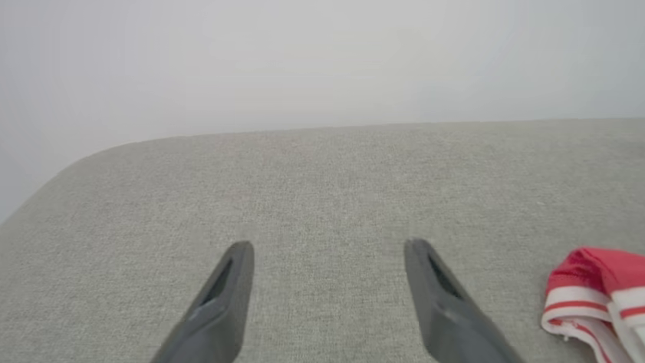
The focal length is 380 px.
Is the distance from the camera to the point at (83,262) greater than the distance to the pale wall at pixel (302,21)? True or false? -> false
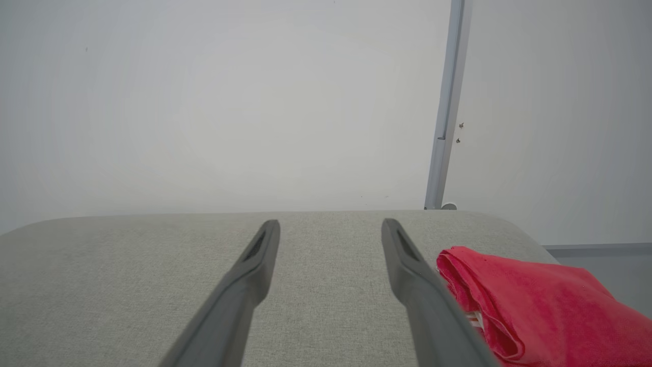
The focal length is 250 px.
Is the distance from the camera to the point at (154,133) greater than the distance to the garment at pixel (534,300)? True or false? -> true
